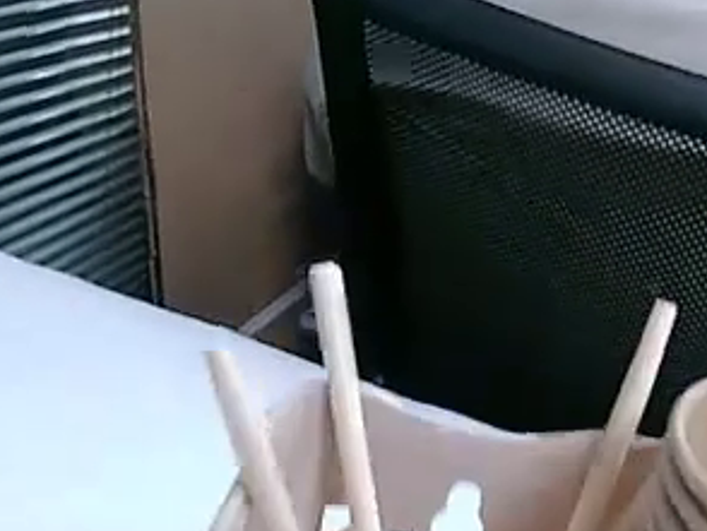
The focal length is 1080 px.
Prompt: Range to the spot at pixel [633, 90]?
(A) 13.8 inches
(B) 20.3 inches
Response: B

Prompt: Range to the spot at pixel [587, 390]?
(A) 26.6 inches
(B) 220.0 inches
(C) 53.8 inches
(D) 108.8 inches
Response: A

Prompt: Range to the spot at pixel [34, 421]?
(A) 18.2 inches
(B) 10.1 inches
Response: A

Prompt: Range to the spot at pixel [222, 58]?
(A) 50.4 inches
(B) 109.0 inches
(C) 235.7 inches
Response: A

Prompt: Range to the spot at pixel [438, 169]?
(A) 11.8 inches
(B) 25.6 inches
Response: B

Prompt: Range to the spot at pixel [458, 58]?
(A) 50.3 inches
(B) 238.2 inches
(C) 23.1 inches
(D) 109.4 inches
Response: C

